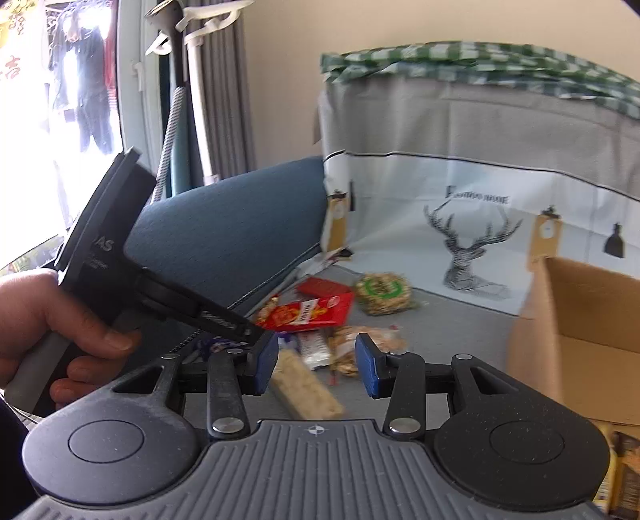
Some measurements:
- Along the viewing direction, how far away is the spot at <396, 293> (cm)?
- Approximately 41.5 centimetres
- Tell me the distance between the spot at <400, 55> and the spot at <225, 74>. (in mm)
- Approximately 601 millimetres
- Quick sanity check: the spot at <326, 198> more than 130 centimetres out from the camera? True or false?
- False
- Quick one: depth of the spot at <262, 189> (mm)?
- Approximately 461 millimetres
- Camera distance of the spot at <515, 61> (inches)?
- Approximately 14.5 inches
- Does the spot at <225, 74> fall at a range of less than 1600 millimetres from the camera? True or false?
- True
